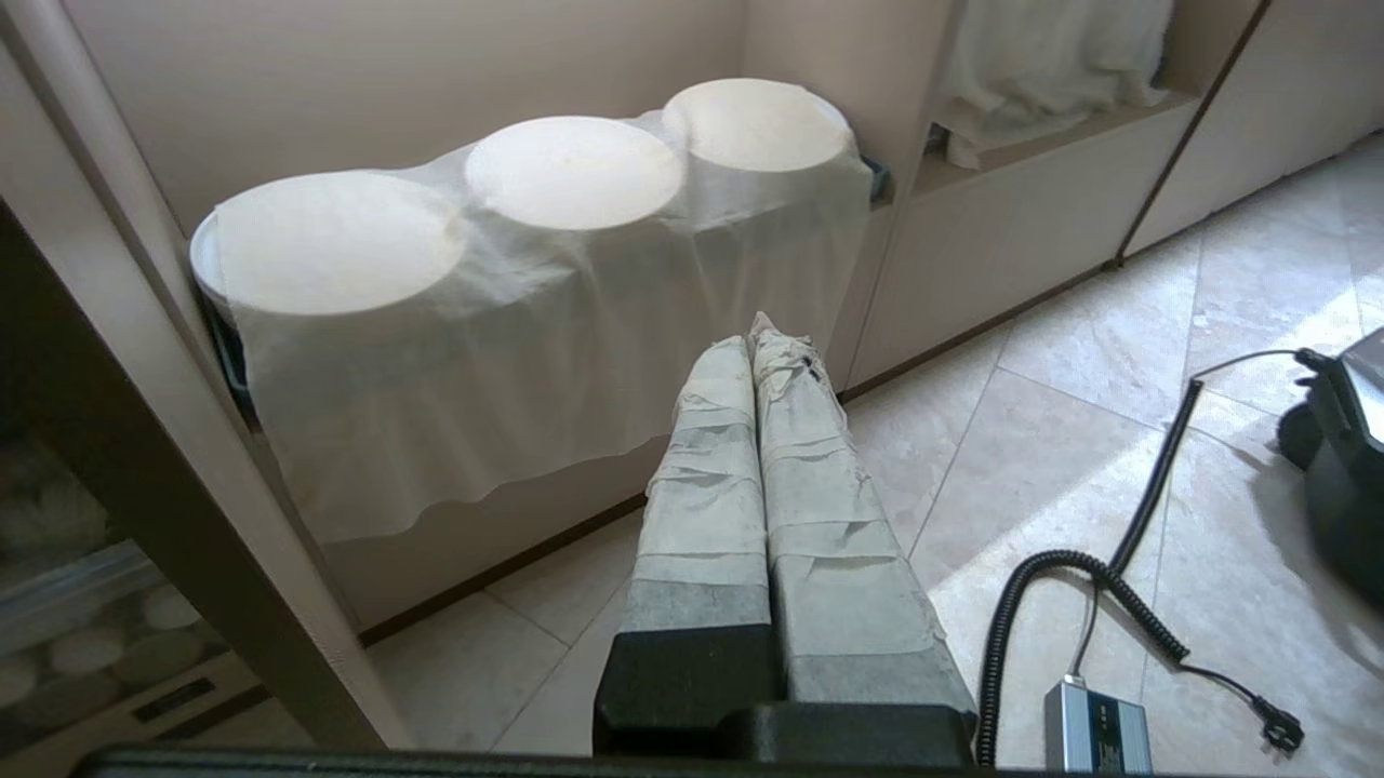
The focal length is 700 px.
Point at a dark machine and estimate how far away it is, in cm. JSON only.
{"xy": [1341, 455], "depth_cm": 104.5}
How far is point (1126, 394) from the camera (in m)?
1.318
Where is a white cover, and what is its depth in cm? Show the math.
Location: (561, 204)
Endpoints: (464, 174), (684, 174)
Span in the image = 684 − 464 = 220 px
Actual span ≈ 25.0 cm
Distance from the camera = focal length × actual span / span in the image = 700 × 25.0 / 220 = 79.5 cm
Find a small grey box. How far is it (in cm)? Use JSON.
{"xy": [1092, 735], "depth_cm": 80.9}
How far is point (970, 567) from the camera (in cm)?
103.8
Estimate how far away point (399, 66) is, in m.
0.817
